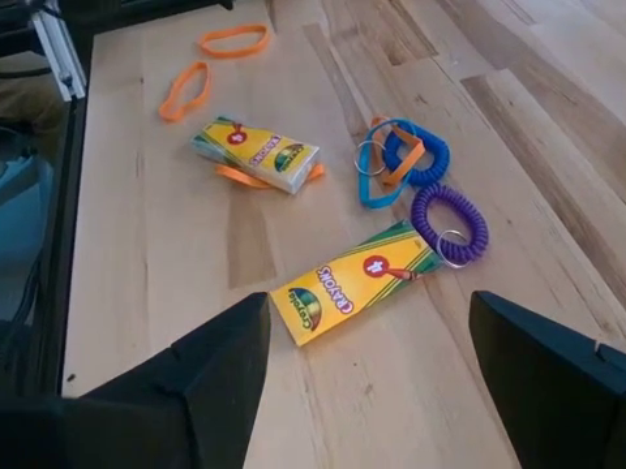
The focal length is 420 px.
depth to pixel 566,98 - 31.5 cm
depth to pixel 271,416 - 22.2 cm
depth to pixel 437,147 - 29.6 cm
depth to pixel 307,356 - 23.6 cm
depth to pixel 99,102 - 39.6 cm
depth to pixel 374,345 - 23.3 cm
